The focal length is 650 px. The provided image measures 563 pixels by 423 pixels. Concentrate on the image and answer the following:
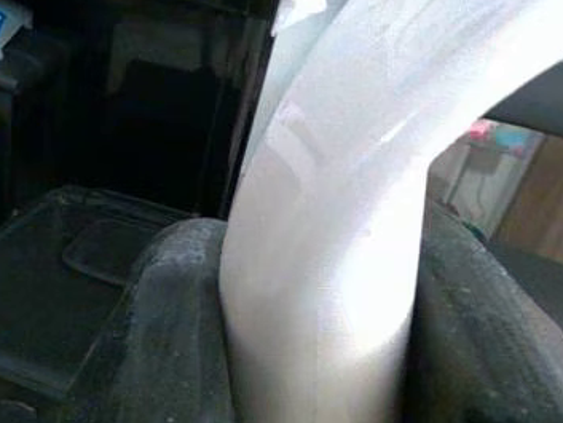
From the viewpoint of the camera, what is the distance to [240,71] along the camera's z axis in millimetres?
1104

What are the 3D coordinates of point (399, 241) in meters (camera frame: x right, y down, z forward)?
(0.011, 0.003, 0.061)

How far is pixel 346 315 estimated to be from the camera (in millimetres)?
61

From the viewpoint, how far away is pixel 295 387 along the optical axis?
0.214 ft

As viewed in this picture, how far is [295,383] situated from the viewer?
6.5cm

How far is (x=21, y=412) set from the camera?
2.441 ft

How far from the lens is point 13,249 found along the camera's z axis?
2.971ft

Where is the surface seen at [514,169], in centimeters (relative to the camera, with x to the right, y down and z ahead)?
(47.6, -8.5, 138.7)

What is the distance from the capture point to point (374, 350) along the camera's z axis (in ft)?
0.21

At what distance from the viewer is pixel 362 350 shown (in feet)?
0.21

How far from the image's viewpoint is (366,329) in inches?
2.46
